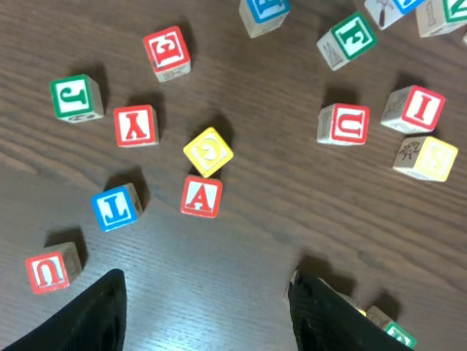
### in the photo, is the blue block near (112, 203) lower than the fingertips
no

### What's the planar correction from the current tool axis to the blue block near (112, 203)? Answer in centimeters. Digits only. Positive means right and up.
-7.5, -5.8

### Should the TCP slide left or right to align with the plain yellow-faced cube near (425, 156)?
right

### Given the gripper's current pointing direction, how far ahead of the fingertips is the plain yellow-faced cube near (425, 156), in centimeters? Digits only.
16.9

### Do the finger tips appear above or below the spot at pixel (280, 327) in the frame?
above

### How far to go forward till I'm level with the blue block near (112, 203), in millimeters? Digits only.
146

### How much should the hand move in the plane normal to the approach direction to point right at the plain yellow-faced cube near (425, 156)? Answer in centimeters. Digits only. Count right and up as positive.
18.1, -2.7

